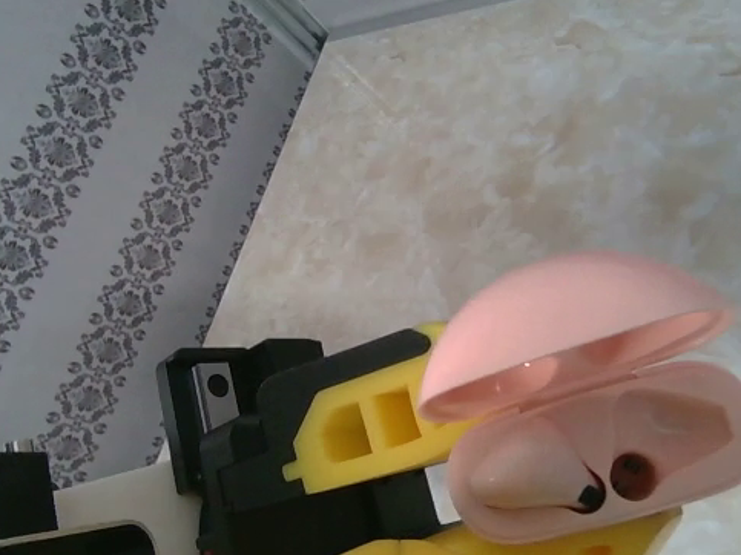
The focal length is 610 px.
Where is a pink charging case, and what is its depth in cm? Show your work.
Location: (651, 417)
Edges: (548, 259), (619, 521)
Size in the image = sqrt((619 - 548)^2 + (521 - 259)^2) = 271 px
True size ≈ 4.2 cm
Distance from the camera = focal length * true size / size in the image = 610 * 4.2 / 271 = 9.5 cm
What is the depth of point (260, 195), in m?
0.817
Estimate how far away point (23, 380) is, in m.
0.640
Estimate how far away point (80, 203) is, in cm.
65.1
